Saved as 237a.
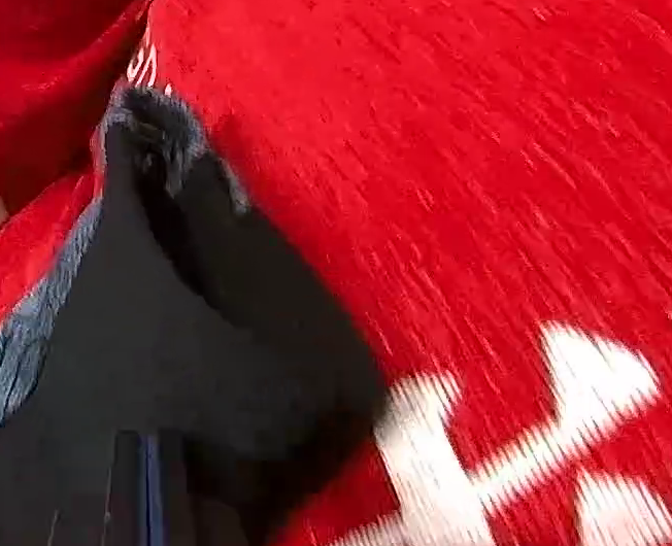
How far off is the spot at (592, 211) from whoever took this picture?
~12.5 centimetres.
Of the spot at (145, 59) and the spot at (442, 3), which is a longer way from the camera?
The spot at (145, 59).
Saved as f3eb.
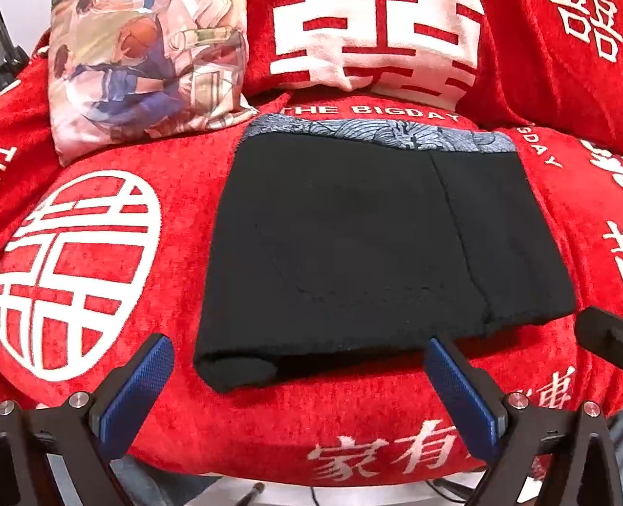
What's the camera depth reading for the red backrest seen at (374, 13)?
~34.9 centimetres.
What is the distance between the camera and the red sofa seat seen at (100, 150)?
~38.0 centimetres.
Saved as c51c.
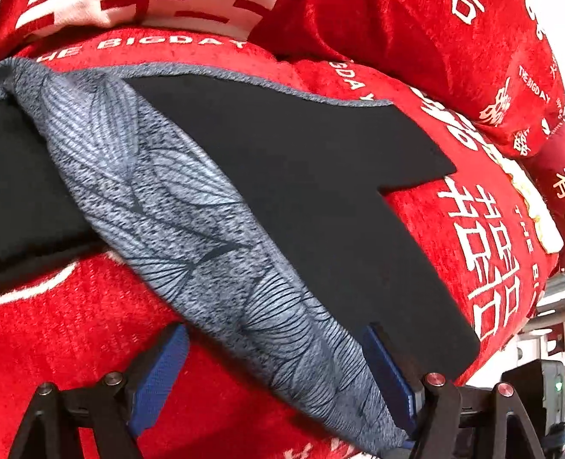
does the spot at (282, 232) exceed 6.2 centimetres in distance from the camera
Yep.
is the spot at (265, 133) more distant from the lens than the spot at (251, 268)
Yep.
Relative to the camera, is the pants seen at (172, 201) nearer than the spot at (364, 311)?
Yep.
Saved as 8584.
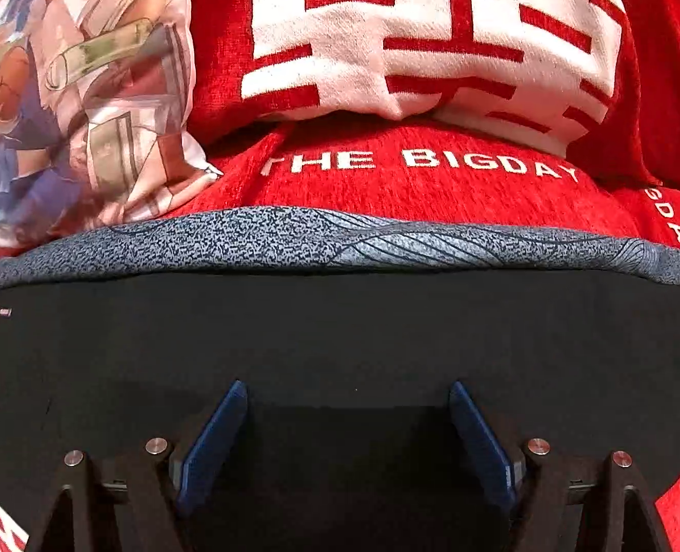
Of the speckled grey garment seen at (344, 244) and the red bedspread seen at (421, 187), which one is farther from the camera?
The red bedspread.
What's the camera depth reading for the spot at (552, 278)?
~15.2 centimetres.
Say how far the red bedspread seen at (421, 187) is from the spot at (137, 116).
~20.4 centimetres.
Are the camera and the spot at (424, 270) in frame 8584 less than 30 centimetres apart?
Yep.
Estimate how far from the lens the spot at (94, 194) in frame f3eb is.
~31.4 centimetres.
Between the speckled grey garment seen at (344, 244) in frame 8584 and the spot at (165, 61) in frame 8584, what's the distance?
~17.6 centimetres.
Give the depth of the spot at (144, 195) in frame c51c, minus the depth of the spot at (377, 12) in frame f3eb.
-24.1 centimetres.
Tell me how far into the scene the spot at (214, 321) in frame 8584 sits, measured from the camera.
~13.5 centimetres.
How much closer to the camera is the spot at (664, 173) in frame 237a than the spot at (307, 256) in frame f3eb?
6.7 centimetres.
